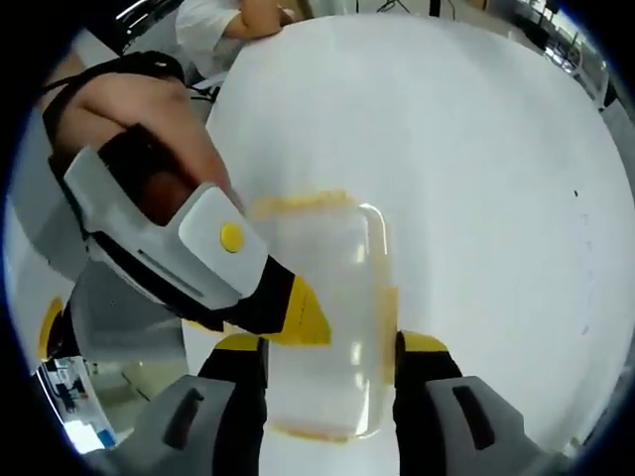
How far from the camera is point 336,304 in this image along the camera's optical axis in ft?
0.62

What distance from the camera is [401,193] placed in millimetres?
192

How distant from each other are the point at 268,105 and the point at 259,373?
1.020 feet

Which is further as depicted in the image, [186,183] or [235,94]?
[235,94]

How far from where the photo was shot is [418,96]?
203mm

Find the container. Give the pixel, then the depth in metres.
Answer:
[332,287], 0.193 metres

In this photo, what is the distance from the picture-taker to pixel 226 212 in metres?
0.05

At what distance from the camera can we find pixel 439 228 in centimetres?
17.9

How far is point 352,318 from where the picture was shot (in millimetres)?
184

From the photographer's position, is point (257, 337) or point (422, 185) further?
point (422, 185)

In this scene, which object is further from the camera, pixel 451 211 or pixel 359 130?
pixel 359 130

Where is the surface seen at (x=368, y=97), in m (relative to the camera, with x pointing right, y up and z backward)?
(0.055, 0.182, -0.216)

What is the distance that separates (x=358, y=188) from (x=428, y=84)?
0.20 meters

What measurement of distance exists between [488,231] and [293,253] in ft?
0.66

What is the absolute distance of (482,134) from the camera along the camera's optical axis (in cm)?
17.9

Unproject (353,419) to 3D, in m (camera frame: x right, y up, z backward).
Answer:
(0.031, -0.193, -0.165)

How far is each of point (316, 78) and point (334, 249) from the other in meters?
0.25

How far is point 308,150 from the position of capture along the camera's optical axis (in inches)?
8.65
